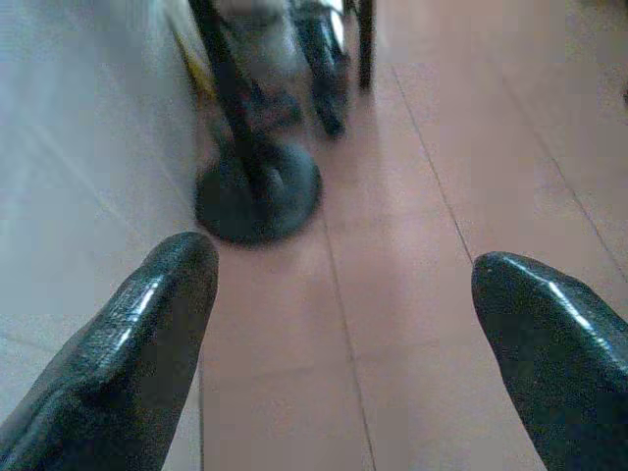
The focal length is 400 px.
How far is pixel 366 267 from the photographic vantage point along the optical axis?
81.2 centimetres

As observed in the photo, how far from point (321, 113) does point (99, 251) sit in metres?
0.583

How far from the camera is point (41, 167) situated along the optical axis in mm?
362

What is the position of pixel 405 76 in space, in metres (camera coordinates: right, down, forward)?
(0.234, -0.416, 1.041)

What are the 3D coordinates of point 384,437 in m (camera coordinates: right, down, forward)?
(0.116, 0.343, 0.676)

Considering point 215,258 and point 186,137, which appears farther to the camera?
point 186,137

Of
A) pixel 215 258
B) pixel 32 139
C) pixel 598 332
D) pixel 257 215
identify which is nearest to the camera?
pixel 598 332

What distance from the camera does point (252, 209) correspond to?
841 millimetres

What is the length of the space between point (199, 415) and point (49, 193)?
0.483 meters

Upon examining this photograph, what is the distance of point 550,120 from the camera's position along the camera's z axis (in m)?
0.940

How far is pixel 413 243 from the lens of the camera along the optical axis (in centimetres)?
82.6

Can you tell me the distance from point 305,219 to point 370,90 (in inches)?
16.38

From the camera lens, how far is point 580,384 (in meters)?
0.064

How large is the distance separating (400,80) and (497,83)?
0.244 m

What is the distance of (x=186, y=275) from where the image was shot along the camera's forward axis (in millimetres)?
78

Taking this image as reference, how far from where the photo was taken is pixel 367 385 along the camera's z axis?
0.716 metres

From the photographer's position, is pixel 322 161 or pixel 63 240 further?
pixel 322 161

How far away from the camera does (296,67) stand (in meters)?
1.014

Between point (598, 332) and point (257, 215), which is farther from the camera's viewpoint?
point (257, 215)

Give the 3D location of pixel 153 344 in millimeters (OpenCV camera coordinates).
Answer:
(-26, 18, 64)

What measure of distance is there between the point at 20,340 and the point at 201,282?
0.305 meters

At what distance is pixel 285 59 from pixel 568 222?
2.443ft

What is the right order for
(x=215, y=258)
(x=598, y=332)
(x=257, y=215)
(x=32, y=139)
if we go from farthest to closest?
(x=257, y=215) > (x=32, y=139) > (x=215, y=258) > (x=598, y=332)
